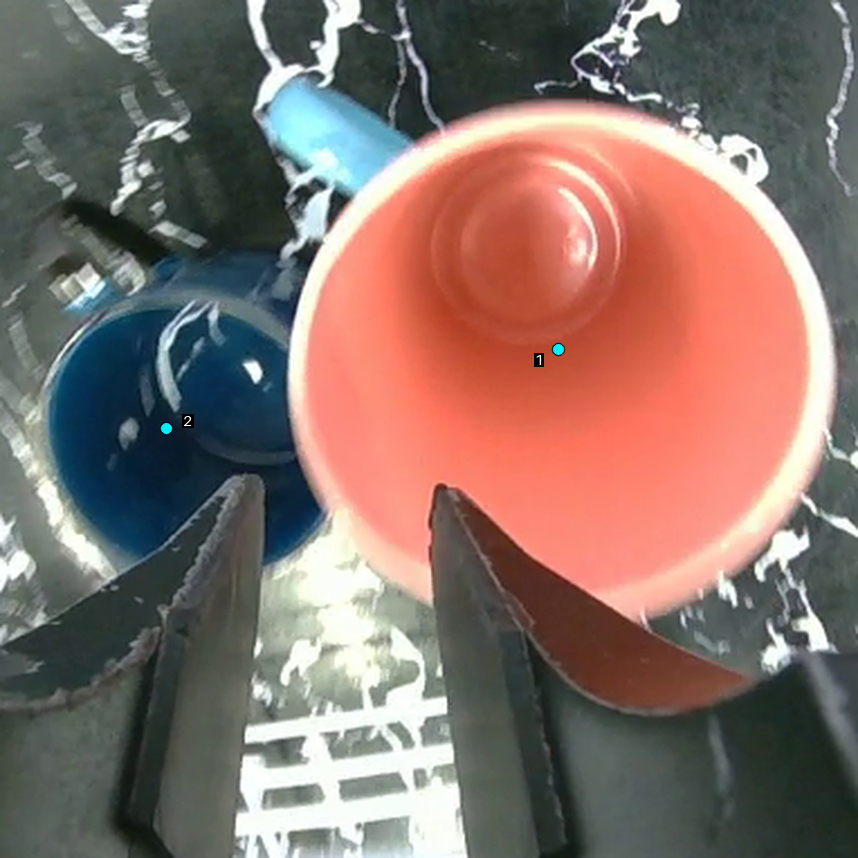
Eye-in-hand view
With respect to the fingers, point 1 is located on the right.
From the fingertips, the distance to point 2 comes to 174 millimeters.
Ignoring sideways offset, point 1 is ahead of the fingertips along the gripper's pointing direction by 89 millimeters.
